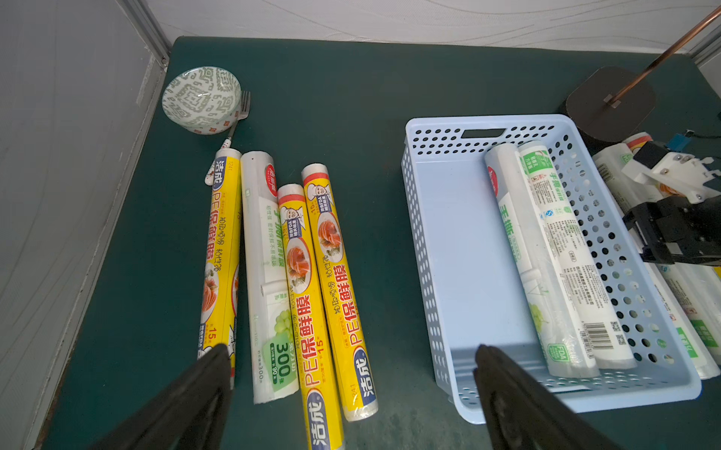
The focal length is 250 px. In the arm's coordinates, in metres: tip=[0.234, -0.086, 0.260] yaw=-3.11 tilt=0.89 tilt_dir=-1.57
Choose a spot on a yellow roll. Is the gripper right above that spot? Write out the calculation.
Yellow roll: at (324, 422)
Spot straight below the gripper: (348, 346)
Gap right in the image ≈ -0.024 m
Gap up in the image ≈ -0.066 m
Image right, in the arm's axes = (cos(yaw), sin(yaw)) = (cos(-3.11), sin(-3.11)) = (-1.000, -0.032)
Image up, in the arm's axes = (-sin(yaw), cos(yaw)) = (0.032, -1.000)
Move = gap right × image right + gap up × image up = -0.024 × (-1.000, -0.032) + (-0.066) × (0.032, -1.000) = (0.022, 0.067) m
Target = tip + move = (0.234, -0.086) + (0.022, 0.067) = (0.256, -0.019) m
Distance to move = √(0.022² + 0.067²) = 0.071 m
Lined up (within 0.02 m)? 0.071 ≥ 0.02, so no
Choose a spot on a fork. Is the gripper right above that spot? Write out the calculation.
Fork: at (226, 143)
Spot straight below the gripper: (348, 346)
Gap right in the image ≈ -0.207 m
Gap up in the image ≈ 0.286 m
Image right, in the arm's axes = (cos(yaw), sin(yaw)) = (cos(-3.11), sin(-3.11)) = (-1.000, -0.032)
Image up, in the arm's axes = (-sin(yaw), cos(yaw)) = (0.032, -1.000)
Move = gap right × image right + gap up × image up = -0.207 × (-1.000, -0.032) + 0.286 × (0.032, -1.000) = (0.216, -0.279) m
Target = tip + move = (0.234, -0.086) + (0.216, -0.279) = (0.450, -0.365) m
Distance to move = √(0.216² + (-0.279)²) = 0.353 m
Lined up (within 0.02 m)? 0.353 ≥ 0.02, so no
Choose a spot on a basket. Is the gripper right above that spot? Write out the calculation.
Basket: at (474, 299)
Spot straight below the gripper: (348, 346)
Gap right in the image ≈ 0.171 m
Gap up in the image ≈ 0.055 m
Image right, in the arm's axes = (cos(yaw), sin(yaw)) = (cos(-3.11), sin(-3.11)) = (-1.000, -0.032)
Image up, in the arm's axes = (-sin(yaw), cos(yaw)) = (0.032, -1.000)
Move = gap right × image right + gap up × image up = 0.171 × (-1.000, -0.032) + 0.055 × (0.032, -1.000) = (-0.169, -0.060) m
Target = tip + move = (0.234, -0.086) + (-0.169, -0.060) = (0.065, -0.146) m
Distance to move = √((-0.169)² + (-0.060)²) = 0.179 m
Lined up (within 0.02 m)? 0.179 ≥ 0.02, so no
